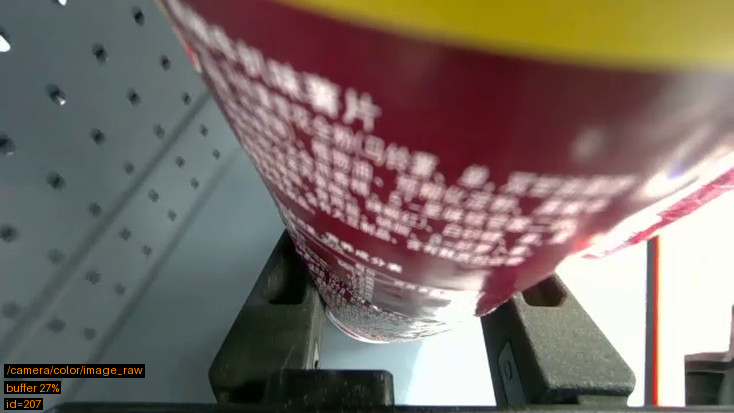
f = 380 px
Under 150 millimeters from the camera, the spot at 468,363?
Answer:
No.
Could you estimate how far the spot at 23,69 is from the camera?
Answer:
124 millimeters.
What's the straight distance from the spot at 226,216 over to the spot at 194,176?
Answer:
30 millimeters.
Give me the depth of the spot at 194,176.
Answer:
223 millimeters.
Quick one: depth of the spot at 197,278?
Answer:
208 millimeters.
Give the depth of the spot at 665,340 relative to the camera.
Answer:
218 millimeters.
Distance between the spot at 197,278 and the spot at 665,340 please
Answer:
273 millimeters.
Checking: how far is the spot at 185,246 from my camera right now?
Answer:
217 millimeters.
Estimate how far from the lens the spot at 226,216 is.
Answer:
227 millimeters.
